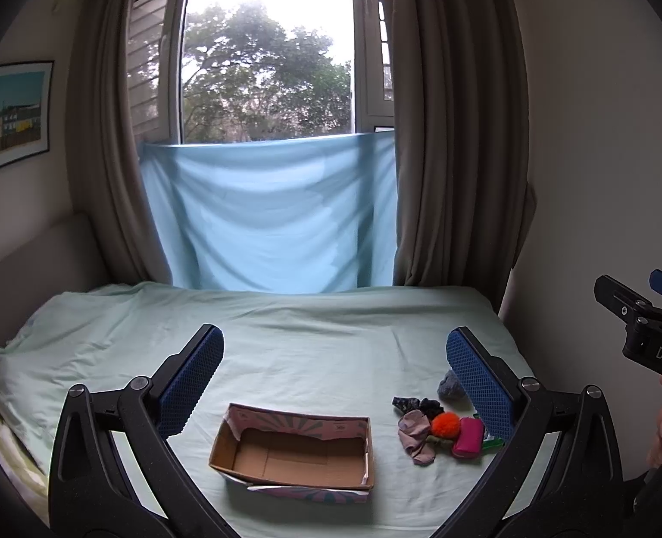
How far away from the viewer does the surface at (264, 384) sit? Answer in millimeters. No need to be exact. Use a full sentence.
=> From the viewpoint of this photo, the surface at (264, 384) is 678 mm away.
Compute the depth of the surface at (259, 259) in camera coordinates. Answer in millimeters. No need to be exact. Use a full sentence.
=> The estimated depth of the surface at (259, 259) from the camera is 1221 mm.
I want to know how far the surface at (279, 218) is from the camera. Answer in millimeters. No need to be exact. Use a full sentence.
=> The surface at (279, 218) sits 1128 mm from the camera.
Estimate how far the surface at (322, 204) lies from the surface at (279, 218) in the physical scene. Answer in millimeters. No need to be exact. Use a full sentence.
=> The distance of the surface at (279, 218) from the surface at (322, 204) is about 198 mm.
